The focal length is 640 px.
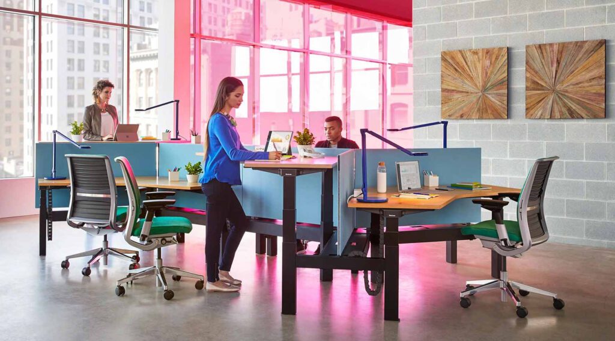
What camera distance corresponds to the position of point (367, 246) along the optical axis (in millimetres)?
4500

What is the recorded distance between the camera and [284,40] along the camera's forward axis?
444 inches

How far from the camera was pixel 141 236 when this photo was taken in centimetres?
450

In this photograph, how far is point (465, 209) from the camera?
5355mm

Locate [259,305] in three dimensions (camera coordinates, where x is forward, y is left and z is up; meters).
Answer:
(4.32, 0.32, -0.91)

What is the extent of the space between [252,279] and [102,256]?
1425 millimetres

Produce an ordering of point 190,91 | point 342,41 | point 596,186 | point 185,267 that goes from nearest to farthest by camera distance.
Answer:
point 185,267, point 596,186, point 190,91, point 342,41

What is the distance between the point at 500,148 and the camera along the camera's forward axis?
23.5 feet

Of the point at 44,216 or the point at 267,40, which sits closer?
the point at 44,216

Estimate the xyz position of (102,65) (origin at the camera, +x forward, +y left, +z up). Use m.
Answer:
(9.52, 3.05, 1.55)

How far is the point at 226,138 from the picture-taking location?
14.5ft

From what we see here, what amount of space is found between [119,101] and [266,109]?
2.57m

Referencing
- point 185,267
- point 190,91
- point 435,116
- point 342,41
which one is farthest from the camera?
point 342,41

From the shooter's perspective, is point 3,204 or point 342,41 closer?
point 3,204

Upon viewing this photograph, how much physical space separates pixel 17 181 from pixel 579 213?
690 cm

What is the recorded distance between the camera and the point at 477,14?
7.25 metres

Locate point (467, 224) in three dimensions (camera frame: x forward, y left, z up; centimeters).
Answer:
(538, -134, -45)

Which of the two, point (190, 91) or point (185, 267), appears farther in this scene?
point (190, 91)

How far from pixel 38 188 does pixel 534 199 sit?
425 centimetres

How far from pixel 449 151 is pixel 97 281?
3.01 meters

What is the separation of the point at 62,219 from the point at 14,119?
134 inches

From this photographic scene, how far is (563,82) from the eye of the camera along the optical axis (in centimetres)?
664

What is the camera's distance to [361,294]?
464 cm
